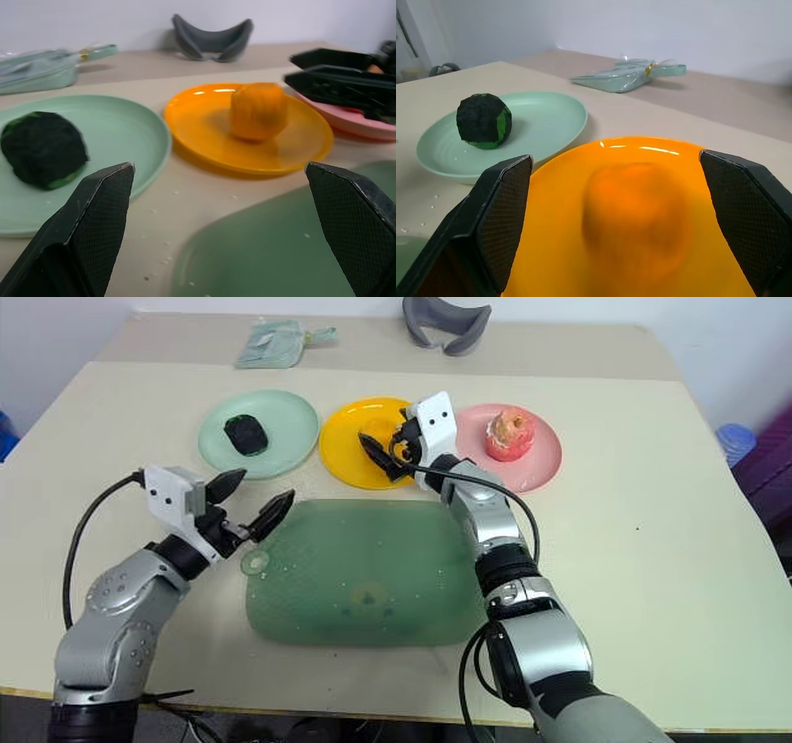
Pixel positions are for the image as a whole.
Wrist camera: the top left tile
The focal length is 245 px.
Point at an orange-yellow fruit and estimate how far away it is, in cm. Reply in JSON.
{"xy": [258, 110], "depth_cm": 24.3}
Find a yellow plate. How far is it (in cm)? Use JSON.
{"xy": [207, 133], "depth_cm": 28.3}
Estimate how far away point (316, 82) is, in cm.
18.4
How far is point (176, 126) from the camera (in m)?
0.28
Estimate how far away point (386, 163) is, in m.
0.26
